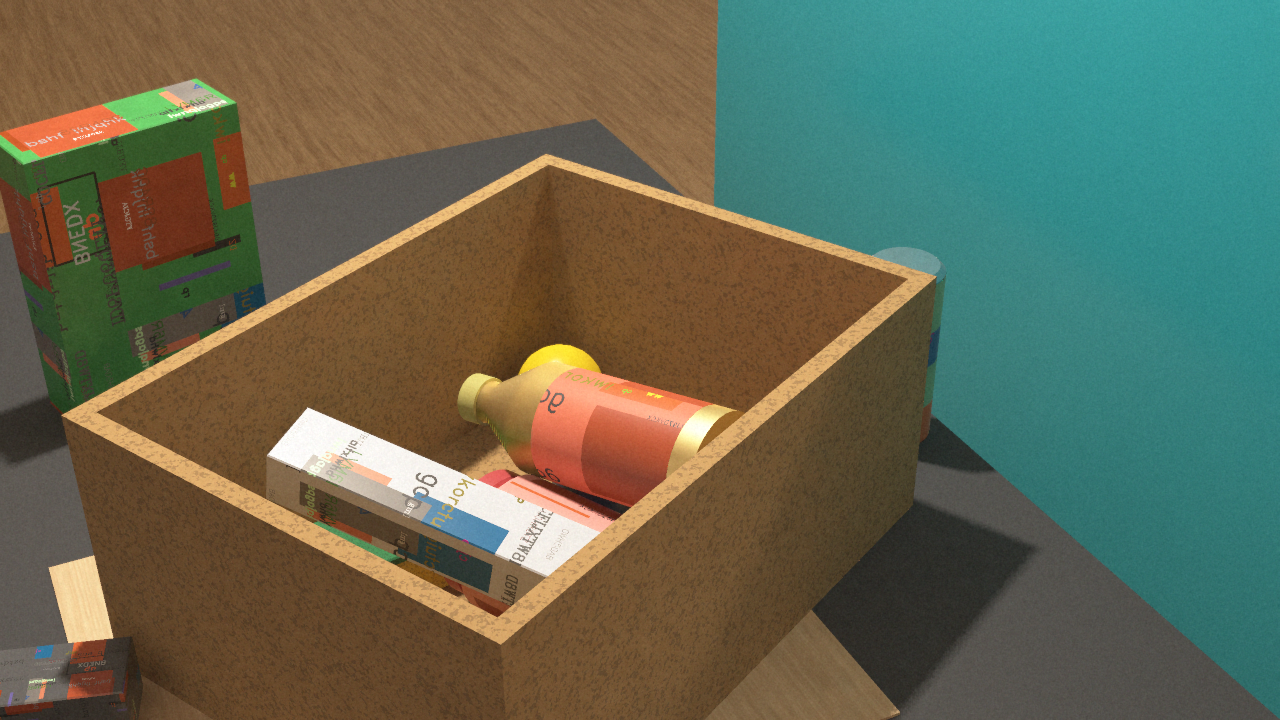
distance from the box near (419,508) to the bottle near (592,428) is roughly 0.111m
Of the spot at (61,102) and the box near (419,508), the camera is closer to the box near (419,508).
The z-distance from the camera to the spot at (146,408) is 0.867m.
Depth-wise, of the spot at (239,526) and the bottle near (592,428), the nearer is the spot at (239,526).
In the depth comparison of the spot at (840,585) and the spot at (421,18), the closer one is the spot at (840,585).
In this photo, of the spot at (328,210) and the spot at (456,515), the more distant one is the spot at (328,210).
